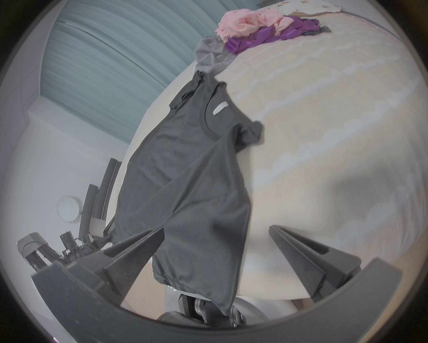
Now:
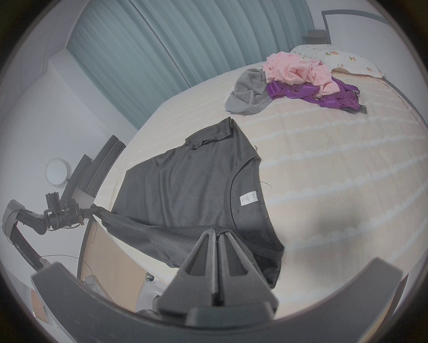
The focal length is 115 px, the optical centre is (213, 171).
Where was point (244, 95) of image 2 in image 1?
[206, 59]
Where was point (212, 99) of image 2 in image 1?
[185, 83]
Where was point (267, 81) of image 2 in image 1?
[224, 41]
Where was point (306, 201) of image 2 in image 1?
[294, 103]
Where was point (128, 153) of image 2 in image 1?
[124, 164]
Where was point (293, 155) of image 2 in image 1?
[264, 77]
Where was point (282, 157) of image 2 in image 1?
[254, 83]
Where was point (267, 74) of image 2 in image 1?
[221, 35]
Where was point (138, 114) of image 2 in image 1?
[129, 130]
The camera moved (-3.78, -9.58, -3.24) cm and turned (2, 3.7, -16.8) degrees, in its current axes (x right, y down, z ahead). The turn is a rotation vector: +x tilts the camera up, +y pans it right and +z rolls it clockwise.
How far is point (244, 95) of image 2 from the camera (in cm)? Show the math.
Match in image 1: (206, 59)
Lens distortion: too large to triangulate
Depth by eye ≈ 32.0 cm
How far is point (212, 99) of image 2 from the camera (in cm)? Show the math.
Match in image 1: (185, 83)
Lens distortion: too large to triangulate
Depth by eye ≈ 54.9 cm
